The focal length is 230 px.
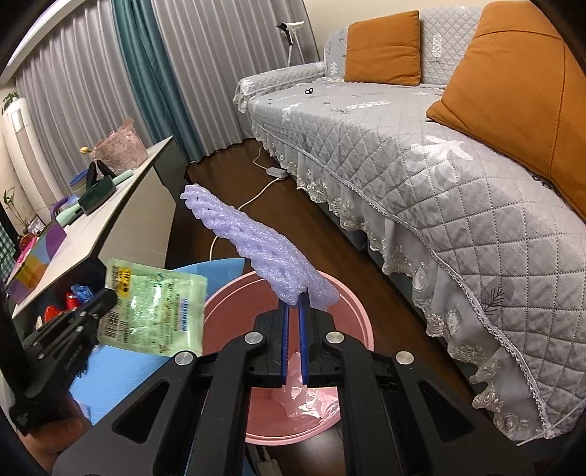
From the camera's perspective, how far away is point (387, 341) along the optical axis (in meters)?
0.448

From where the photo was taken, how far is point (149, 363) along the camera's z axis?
0.214 metres

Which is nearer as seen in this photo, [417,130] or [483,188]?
[483,188]

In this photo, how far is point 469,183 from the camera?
0.184 m

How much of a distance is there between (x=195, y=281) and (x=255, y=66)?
2.120m

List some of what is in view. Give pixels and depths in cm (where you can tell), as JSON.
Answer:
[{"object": "purple foam net", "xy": [256, 242]}, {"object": "pink bin", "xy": [361, 319], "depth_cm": 25.1}, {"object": "sofa", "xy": [421, 154], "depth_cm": 24.1}]

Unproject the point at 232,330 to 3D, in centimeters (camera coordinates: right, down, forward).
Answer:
(-10.1, 15.2, 34.7)

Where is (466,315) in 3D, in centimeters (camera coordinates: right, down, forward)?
(23.8, 10.3, 22.8)

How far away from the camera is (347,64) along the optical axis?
3.030 feet

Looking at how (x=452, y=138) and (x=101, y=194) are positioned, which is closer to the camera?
(x=452, y=138)

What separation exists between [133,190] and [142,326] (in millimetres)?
502

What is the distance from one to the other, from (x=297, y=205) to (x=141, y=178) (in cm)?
62.2

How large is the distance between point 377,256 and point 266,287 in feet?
0.979

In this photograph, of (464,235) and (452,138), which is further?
(452,138)

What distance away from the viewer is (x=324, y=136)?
473 millimetres

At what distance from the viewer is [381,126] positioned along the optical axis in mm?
314

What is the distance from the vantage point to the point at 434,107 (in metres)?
0.278

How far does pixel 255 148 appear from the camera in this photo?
5.677 feet
